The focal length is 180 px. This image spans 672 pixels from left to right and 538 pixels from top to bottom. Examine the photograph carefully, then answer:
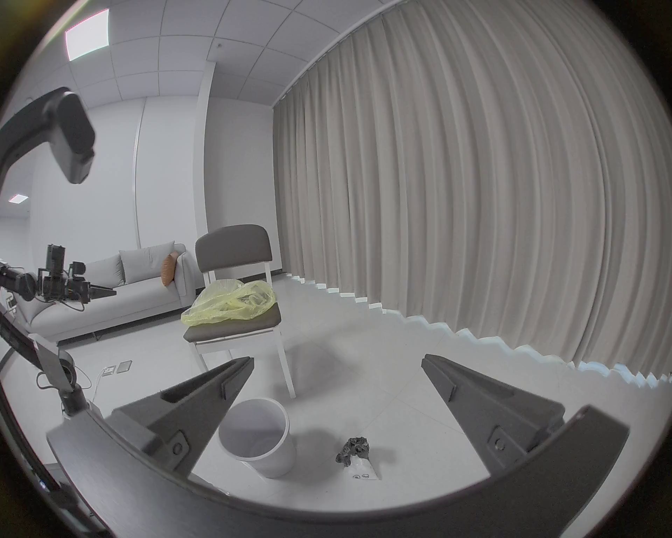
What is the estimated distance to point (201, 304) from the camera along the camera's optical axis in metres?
0.61

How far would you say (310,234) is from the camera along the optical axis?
2.15 metres

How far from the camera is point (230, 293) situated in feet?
2.18

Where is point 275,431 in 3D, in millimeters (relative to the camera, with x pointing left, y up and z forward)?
(225, -616, 530)

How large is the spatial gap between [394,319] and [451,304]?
452 millimetres

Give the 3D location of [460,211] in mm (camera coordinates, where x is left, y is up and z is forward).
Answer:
(-748, 346, 926)

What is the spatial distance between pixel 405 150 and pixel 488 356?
1.41m

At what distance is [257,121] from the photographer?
90.86 inches

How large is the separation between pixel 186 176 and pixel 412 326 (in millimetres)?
3062

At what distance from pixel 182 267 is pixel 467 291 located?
236.4cm

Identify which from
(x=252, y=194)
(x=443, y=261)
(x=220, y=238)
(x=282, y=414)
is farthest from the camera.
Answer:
(x=252, y=194)

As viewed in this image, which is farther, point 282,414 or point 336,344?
point 336,344

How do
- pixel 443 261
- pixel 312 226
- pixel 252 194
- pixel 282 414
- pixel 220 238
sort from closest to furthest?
1. pixel 282 414
2. pixel 220 238
3. pixel 443 261
4. pixel 312 226
5. pixel 252 194

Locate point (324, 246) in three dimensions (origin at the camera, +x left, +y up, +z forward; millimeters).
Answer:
(112, 256, 1994)

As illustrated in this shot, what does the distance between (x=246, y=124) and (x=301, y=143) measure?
1.21 m

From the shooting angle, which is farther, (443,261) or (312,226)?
(312,226)

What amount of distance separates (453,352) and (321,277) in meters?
1.62

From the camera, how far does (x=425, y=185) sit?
42.66 inches

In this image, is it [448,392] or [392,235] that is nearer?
[448,392]

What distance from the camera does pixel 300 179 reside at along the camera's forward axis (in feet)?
6.95

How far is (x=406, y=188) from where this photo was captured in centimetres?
114.1

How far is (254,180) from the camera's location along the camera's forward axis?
249.6cm

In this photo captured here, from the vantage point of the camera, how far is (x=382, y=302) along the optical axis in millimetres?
1514
